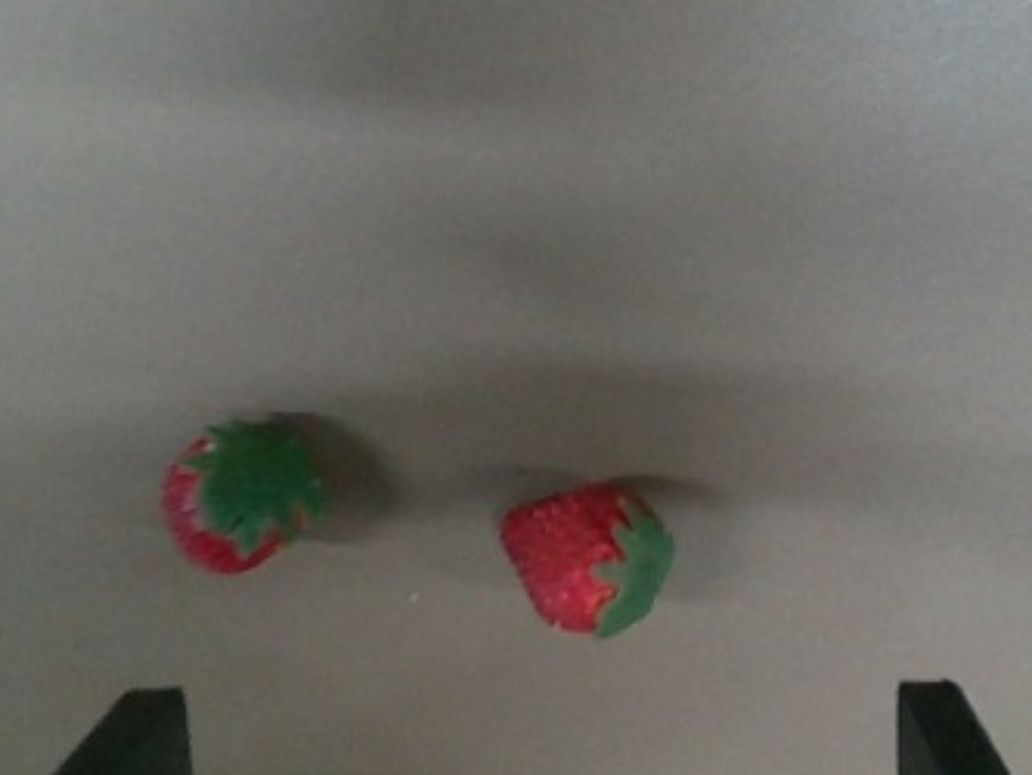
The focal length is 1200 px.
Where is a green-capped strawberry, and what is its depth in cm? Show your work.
Location: (240, 488)
Endpoints: (178, 539), (303, 442)
Apparent span = √((303 - 178)² + (539 - 442)²) = 158 px
True span ≈ 3.3 cm
Depth = focal length × true span / apparent span = 1200 × 3.3 / 158 = 25.1 cm
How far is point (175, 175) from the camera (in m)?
0.261
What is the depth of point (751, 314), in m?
0.260
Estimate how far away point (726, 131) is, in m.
0.250
